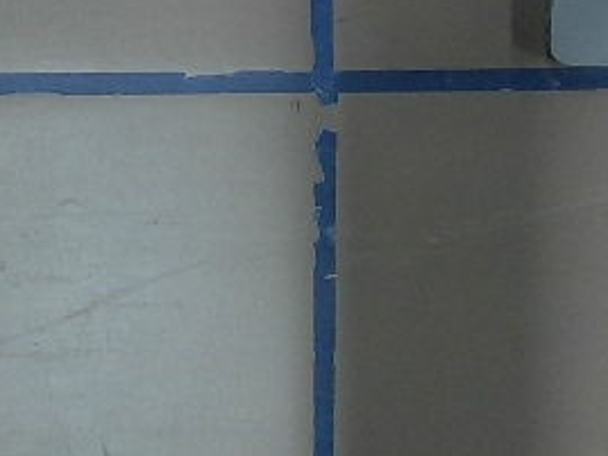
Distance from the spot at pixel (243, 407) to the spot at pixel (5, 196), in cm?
15.1 centimetres.
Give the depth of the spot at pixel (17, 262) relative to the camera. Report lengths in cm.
48.9 centimetres.
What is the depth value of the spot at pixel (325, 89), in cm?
47.7 centimetres.
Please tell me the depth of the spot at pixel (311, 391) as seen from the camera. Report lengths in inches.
20.0 inches.
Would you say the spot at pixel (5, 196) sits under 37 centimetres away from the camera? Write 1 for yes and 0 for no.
0
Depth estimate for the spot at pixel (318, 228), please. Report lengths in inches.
19.3 inches.
